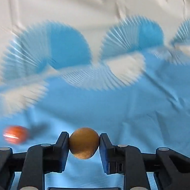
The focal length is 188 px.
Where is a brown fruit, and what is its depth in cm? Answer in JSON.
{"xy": [84, 142], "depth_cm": 12.5}
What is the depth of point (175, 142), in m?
0.280
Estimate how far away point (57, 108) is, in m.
0.389
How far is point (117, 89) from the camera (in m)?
0.428
